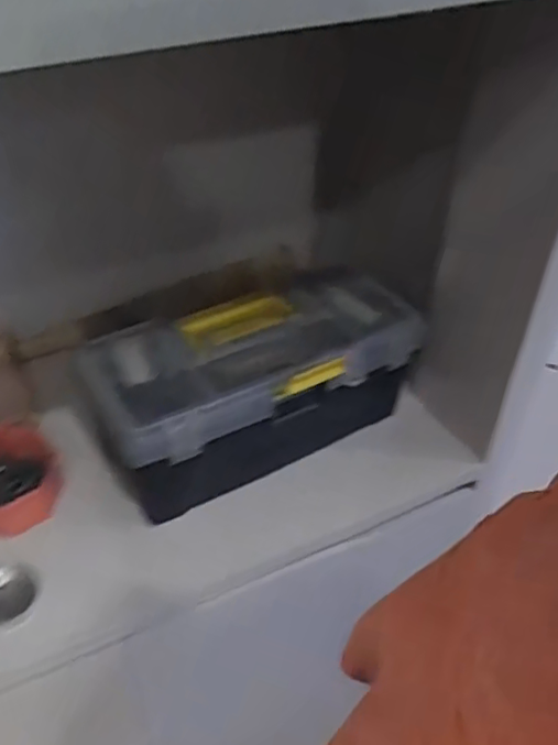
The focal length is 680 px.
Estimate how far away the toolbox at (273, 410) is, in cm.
66.4
